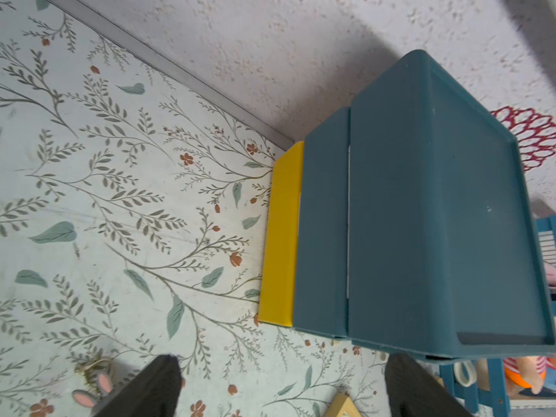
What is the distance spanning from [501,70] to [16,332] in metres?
0.515

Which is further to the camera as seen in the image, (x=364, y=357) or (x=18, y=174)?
(x=364, y=357)

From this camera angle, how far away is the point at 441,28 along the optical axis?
261 millimetres

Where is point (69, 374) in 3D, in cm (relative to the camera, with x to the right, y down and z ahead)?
(-17.6, 13.3, 22.9)

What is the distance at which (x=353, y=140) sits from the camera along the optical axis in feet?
0.765

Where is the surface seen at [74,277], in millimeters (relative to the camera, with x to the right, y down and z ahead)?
(-183, 59, 247)

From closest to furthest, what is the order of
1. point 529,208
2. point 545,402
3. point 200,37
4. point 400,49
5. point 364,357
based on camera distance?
point 529,208
point 400,49
point 200,37
point 364,357
point 545,402

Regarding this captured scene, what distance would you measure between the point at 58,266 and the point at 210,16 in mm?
282

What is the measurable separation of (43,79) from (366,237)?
1.094 ft

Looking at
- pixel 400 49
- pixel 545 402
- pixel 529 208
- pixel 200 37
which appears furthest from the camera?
pixel 545 402

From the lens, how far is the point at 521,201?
24.6 cm

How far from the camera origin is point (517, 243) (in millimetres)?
220

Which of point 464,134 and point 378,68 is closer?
point 464,134

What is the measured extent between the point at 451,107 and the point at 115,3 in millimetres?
368

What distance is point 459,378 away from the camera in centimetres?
45.0

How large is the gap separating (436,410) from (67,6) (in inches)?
17.27

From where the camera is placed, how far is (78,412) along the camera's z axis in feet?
0.739

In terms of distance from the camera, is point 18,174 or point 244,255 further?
point 244,255

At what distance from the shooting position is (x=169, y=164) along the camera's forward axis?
12.29 inches

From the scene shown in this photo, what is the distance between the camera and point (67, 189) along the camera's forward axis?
0.260 metres

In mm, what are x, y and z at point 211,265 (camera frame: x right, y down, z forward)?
(-77, 62, 309)

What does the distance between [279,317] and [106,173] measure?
0.223m

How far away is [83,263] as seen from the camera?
0.252 m
